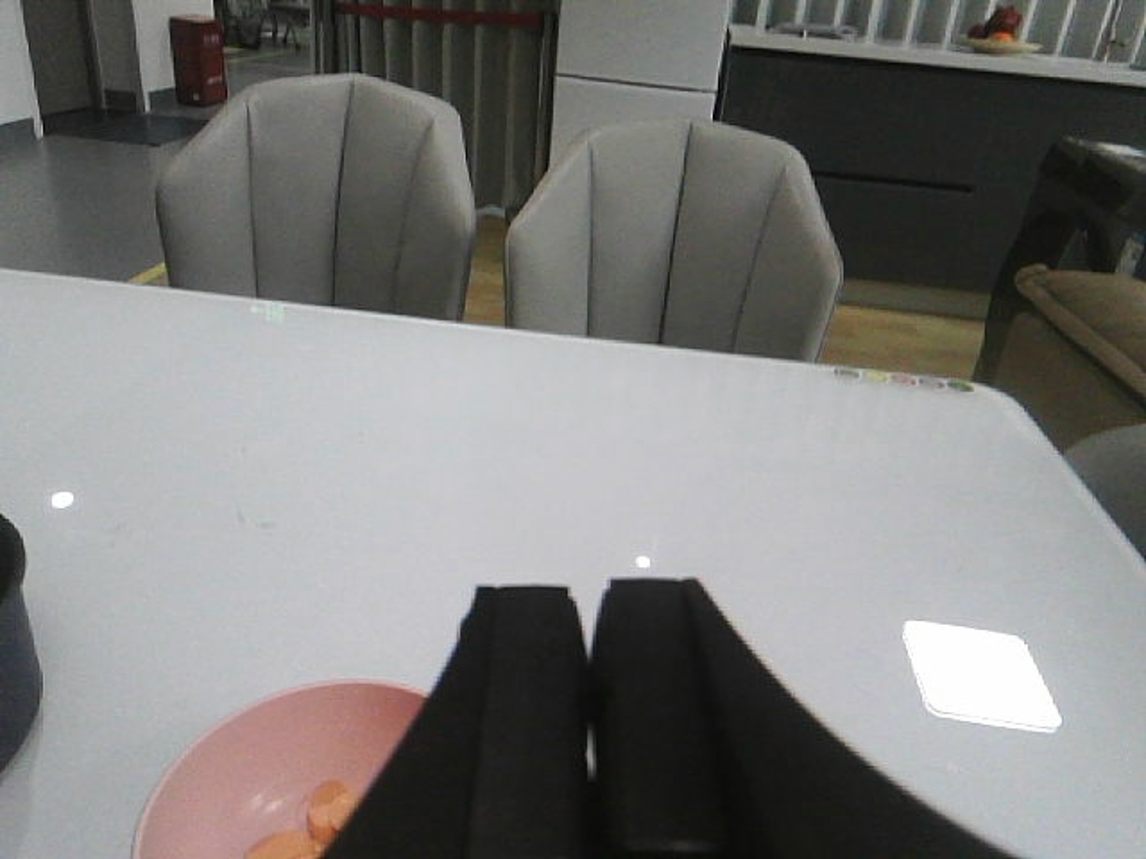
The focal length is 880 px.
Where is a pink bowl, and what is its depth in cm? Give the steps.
Pixel: (240, 786)
Opposite edges: (242, 710), (305, 827)
Size in pixels = √((305 - 242)² + (827 - 710)²) = 133 px
True size ≈ 5.9 cm
Distance from the camera = focal length · true size / size in pixels = 880 · 5.9 / 133 = 39.0 cm
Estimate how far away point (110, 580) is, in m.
0.53
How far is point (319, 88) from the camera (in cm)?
138.2
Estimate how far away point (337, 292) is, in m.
1.45
